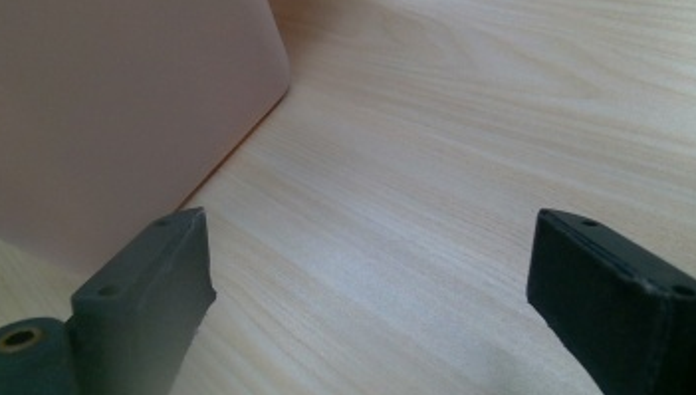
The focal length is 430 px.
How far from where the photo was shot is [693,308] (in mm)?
65

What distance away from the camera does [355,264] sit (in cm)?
17.2

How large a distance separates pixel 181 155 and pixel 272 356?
94 millimetres

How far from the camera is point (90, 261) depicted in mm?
171

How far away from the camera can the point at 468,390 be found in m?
0.141

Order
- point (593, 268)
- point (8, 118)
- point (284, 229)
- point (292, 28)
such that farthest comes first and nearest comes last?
point (292, 28) > point (284, 229) > point (8, 118) > point (593, 268)

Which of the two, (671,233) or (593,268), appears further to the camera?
(671,233)

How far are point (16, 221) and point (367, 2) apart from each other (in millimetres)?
210

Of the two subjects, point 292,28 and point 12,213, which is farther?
point 292,28

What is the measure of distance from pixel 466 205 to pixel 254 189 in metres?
0.096

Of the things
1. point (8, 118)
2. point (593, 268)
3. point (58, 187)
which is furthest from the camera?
point (58, 187)

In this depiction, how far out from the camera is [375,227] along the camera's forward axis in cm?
17.9

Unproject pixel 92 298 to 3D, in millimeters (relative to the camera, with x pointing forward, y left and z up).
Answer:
(61, 38, -15)

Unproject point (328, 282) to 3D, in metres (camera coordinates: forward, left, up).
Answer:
(0.171, 0.008, -0.034)

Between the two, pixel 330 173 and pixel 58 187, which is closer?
pixel 58 187

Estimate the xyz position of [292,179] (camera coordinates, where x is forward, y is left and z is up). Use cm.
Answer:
(20.1, 2.6, 0.8)

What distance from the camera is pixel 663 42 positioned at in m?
0.197

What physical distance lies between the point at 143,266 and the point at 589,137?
0.176m

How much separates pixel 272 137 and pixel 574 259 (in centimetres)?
16.0

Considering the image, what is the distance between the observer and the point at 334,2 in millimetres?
265

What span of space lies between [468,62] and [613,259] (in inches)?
6.26

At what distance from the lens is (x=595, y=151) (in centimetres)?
17.6

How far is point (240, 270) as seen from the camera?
181 millimetres
